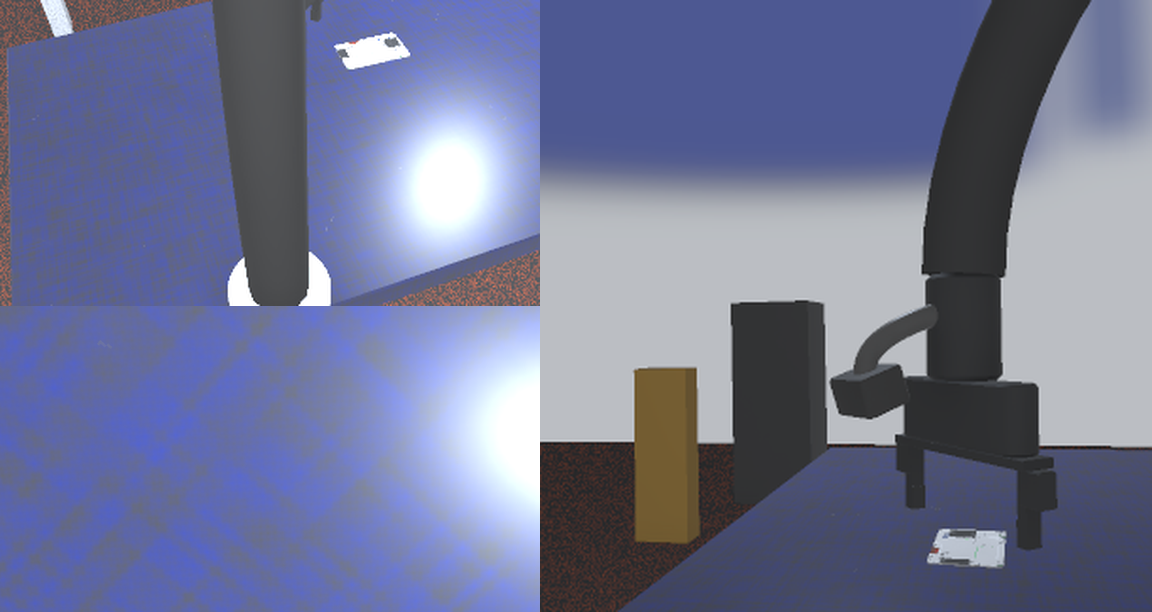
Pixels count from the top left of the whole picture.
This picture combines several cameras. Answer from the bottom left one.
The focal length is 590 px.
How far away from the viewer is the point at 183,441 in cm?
12.3

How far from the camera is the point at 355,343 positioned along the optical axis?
4.67 inches

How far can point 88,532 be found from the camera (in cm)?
12.8

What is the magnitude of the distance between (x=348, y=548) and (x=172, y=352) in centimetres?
5.8

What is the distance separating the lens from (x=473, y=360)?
0.397 ft

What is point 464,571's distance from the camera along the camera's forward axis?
5.37 inches

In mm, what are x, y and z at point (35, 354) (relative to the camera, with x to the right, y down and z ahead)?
(-47, -21, 115)

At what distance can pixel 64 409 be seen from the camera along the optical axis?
0.391 ft

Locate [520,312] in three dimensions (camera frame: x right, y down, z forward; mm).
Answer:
(49, -29, 119)

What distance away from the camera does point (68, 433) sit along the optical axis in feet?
0.396

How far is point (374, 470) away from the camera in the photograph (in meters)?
0.127

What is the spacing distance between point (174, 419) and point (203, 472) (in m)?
0.013

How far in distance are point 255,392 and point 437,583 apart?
60mm

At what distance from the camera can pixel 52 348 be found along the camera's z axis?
115 mm

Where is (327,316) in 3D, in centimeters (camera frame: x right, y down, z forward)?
(1.1, -2.8, 11.6)
